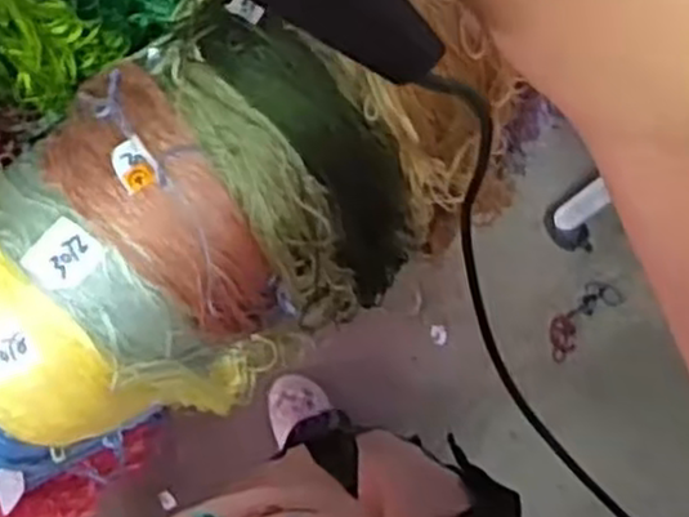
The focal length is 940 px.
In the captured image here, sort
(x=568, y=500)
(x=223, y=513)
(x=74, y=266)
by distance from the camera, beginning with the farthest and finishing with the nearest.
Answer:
(x=568, y=500), (x=223, y=513), (x=74, y=266)

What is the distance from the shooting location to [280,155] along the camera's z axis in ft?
1.246

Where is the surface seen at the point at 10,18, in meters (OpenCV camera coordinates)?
(-0.164, -0.118, 0.454)

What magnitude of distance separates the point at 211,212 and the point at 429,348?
1059 millimetres

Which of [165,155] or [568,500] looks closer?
[165,155]

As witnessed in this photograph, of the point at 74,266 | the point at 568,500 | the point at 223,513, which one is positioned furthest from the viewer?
the point at 568,500

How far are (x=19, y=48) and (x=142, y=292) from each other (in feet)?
0.566

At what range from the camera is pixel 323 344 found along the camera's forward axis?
1.445m

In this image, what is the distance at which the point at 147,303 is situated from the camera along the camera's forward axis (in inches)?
14.93

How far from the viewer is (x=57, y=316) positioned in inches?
14.50

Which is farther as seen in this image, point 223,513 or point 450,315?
point 450,315

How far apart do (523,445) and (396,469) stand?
2.762ft

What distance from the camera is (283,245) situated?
40.6 cm

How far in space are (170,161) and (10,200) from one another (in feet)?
0.223

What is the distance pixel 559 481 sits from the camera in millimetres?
1337

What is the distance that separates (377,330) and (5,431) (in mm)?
1077

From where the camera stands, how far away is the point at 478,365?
1377 mm

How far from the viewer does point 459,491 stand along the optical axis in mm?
566

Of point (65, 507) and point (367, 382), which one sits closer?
point (65, 507)

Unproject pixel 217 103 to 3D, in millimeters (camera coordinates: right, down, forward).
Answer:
(-52, -62, 378)

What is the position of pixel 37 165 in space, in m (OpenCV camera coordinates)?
(-0.129, -0.039, 0.388)

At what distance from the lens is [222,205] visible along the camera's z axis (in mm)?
376

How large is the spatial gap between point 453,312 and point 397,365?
129 millimetres
